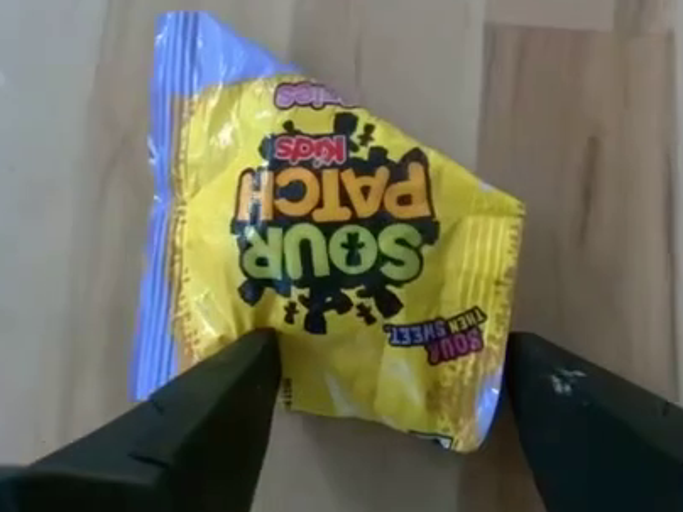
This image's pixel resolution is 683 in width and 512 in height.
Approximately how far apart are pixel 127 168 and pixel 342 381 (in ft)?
0.203

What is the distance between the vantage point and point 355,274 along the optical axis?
0.091 m

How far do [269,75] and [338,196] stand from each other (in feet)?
0.092

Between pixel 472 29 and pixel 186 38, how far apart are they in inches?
2.29

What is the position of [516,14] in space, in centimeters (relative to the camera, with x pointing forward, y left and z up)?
(11.5, -3.7, 5.1)

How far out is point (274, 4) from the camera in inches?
4.58

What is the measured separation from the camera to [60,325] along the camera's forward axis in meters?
0.108

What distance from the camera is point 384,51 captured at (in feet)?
0.375

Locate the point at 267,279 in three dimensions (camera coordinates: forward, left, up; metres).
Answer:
(0.093, 0.012, -0.004)

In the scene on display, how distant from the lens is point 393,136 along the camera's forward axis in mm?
94

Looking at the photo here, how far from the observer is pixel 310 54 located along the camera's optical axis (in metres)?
0.115

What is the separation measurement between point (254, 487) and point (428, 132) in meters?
0.075

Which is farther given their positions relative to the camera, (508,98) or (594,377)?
(508,98)

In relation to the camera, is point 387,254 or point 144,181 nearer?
point 387,254

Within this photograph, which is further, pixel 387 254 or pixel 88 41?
pixel 88 41

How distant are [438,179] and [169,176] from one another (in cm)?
5.1

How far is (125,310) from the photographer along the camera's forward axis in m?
0.108

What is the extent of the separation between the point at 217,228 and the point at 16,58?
0.063 meters

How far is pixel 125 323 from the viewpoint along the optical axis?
108mm

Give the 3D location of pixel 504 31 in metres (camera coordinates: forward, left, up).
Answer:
(0.114, -0.034, 0.047)

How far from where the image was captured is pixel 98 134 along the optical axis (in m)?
0.113
